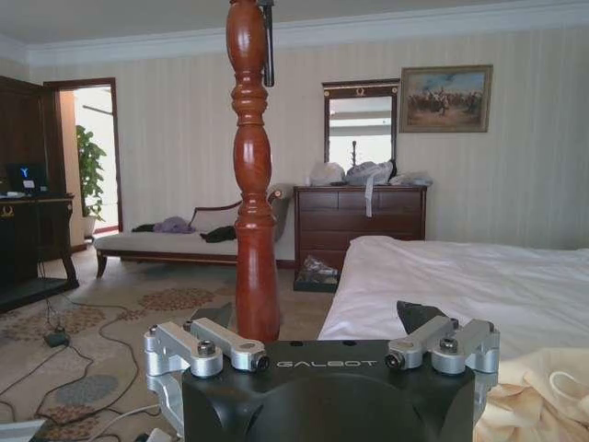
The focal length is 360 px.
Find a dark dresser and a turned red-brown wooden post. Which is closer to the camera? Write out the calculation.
Dark dresser: pixel (329, 214), depth ≈ 329.3 cm
Turned red-brown wooden post: pixel (256, 296), depth ≈ 75.4 cm
Compare the depths: 75.4 < 329.3
Answer: turned red-brown wooden post
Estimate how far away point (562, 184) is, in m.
3.352
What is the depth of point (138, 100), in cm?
406.0
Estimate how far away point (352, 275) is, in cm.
111.5
